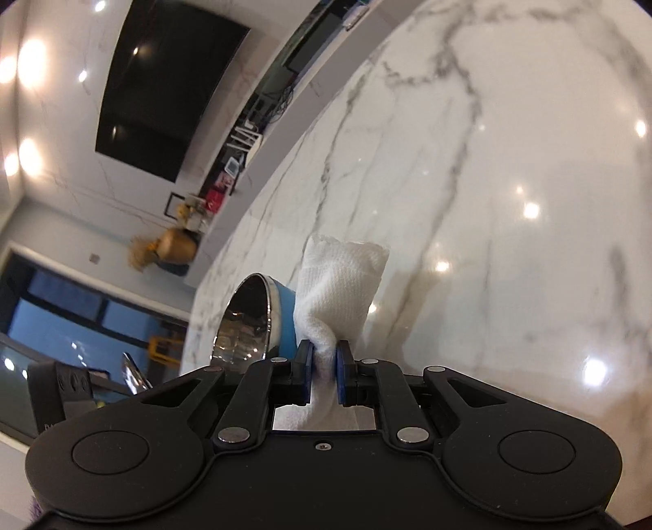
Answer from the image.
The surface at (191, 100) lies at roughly 135.8 cm from the camera.
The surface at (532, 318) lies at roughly 11.1 cm from the camera.
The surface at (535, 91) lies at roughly 13.1 cm from the camera.
